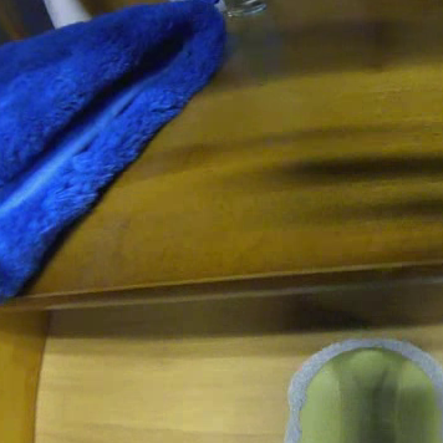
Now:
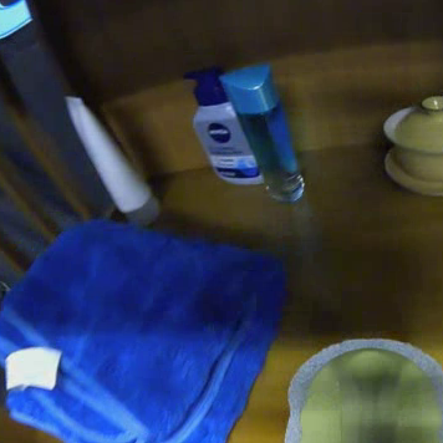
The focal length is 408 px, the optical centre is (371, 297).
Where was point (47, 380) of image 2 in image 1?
out of view
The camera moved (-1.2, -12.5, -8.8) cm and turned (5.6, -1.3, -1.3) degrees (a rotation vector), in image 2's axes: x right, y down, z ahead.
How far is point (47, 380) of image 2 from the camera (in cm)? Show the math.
Same point in image 1: out of view, so can't triangulate
Depth by eye ≈ 18.1 cm
